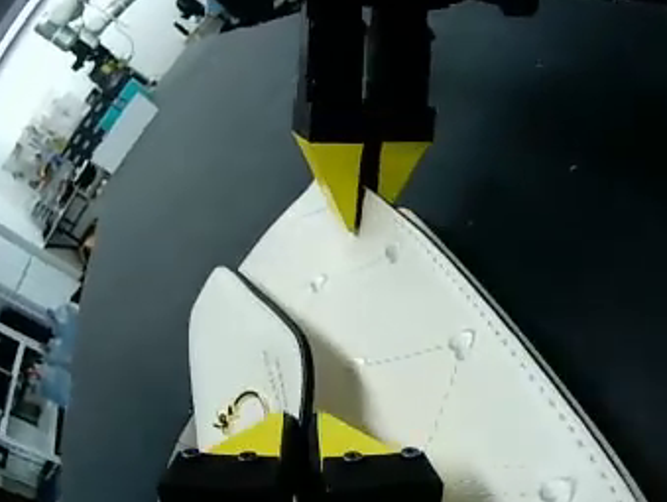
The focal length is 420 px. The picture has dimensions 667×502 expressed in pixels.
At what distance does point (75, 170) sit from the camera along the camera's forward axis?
15.518ft

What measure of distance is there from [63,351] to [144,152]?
283.4 cm

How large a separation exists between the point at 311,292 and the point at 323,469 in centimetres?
9.4

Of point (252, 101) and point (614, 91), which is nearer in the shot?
point (614, 91)

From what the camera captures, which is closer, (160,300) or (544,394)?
(544,394)

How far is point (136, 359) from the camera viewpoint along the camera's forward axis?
0.384 meters

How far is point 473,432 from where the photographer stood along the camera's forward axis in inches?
4.40

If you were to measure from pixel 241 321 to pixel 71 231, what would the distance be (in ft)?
19.756

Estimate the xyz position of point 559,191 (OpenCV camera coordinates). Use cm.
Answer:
(10.0, -2.7, 16.4)

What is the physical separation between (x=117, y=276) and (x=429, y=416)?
0.614 meters

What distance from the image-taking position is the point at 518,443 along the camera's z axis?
0.325 ft

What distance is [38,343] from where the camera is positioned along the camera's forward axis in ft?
10.916

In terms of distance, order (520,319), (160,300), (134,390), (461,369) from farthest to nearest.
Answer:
(160,300) > (134,390) > (520,319) > (461,369)

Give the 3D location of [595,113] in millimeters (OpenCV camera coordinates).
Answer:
(129, -68, 166)

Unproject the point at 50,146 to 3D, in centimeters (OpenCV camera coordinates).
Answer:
(-395.1, -153.3, 476.8)

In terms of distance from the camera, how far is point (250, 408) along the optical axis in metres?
0.144

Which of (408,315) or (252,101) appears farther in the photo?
(252,101)

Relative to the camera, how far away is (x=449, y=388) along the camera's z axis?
12.2cm

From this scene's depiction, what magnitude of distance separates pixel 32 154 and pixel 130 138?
485.9cm

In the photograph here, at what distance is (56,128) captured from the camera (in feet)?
15.493

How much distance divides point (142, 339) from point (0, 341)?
4279 millimetres

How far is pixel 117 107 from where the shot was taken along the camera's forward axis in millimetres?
2020

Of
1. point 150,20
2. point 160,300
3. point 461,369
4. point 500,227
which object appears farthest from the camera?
point 150,20
